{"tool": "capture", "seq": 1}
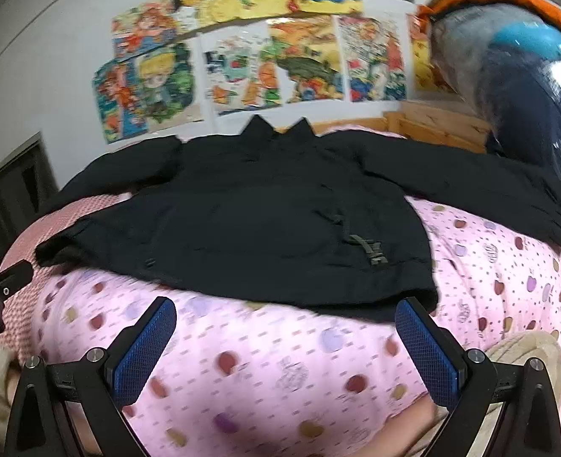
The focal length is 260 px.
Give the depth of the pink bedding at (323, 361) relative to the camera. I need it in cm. 17.4
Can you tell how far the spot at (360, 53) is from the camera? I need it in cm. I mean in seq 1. 84.0
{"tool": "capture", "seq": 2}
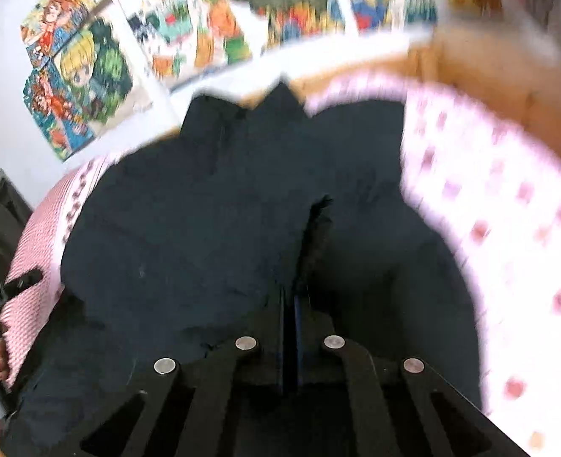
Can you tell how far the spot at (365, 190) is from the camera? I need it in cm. 24.3
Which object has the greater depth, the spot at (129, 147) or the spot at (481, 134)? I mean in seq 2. spot at (129, 147)
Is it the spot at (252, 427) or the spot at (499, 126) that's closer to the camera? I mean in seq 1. spot at (252, 427)
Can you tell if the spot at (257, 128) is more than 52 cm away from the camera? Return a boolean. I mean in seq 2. False
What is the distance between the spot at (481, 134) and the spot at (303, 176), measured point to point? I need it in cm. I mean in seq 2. 23.4
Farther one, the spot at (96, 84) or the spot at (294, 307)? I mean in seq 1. spot at (96, 84)
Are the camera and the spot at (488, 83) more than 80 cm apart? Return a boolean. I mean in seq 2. False
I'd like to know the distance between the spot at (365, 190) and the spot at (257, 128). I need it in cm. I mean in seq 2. 23.2
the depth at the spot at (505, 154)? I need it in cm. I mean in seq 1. 34.8
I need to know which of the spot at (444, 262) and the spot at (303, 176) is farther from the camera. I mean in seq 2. spot at (303, 176)
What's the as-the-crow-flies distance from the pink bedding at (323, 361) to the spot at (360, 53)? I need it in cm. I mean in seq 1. 107.0
